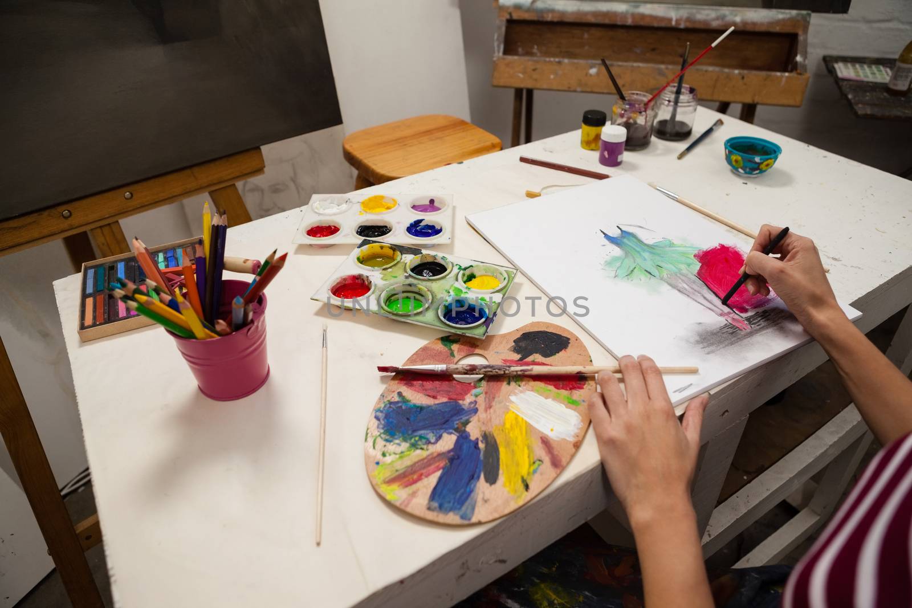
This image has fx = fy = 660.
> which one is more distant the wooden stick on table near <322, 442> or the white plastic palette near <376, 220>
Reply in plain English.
When the wooden stick on table near <322, 442> and the white plastic palette near <376, 220> are compared by camera distance, the farther is the white plastic palette.
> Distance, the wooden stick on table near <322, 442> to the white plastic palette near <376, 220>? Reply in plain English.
Measured in 3D, the distance from the wooden stick on table near <322, 442> to the white plastic palette near <376, 220> is 364 mm.
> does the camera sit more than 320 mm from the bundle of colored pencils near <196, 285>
Yes
